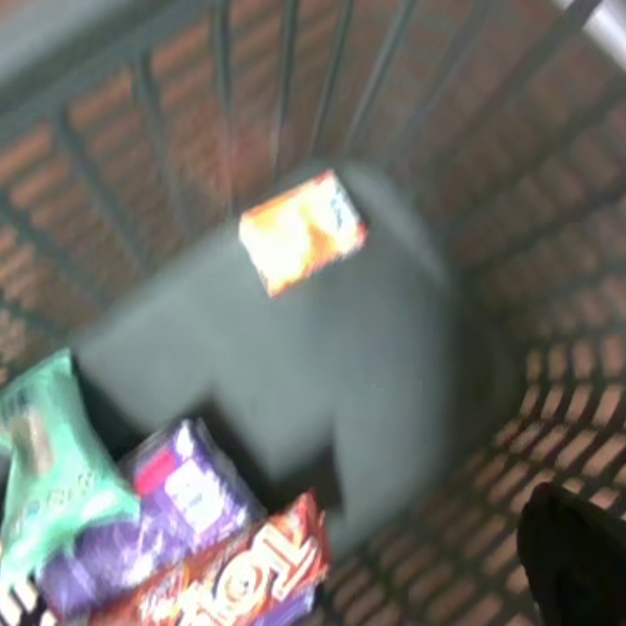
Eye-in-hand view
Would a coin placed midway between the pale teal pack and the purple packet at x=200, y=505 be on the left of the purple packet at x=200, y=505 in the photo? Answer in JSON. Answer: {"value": "yes"}
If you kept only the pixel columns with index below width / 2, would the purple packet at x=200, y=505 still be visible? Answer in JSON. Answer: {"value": "yes"}
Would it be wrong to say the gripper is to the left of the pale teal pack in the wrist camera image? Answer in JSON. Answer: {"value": "yes"}
